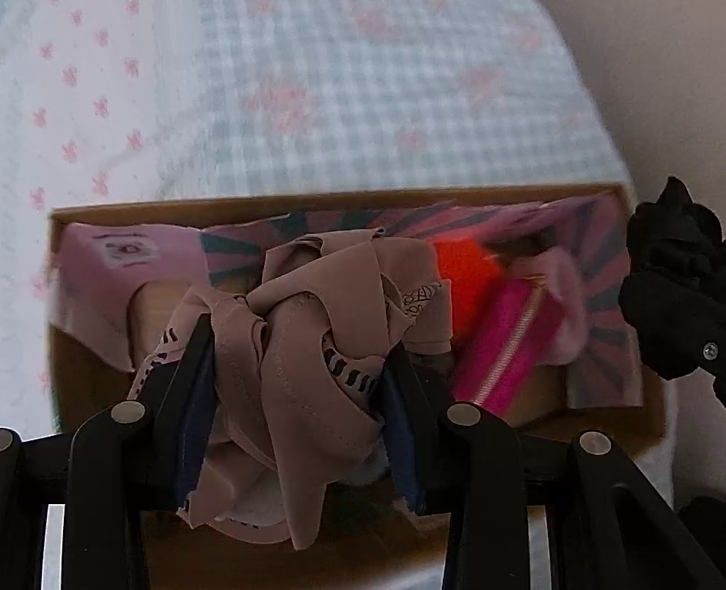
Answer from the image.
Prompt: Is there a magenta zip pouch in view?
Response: Yes

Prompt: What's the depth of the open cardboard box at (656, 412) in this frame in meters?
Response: 0.230 m

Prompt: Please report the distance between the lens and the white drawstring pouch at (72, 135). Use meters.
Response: This photo doesn't show any white drawstring pouch.

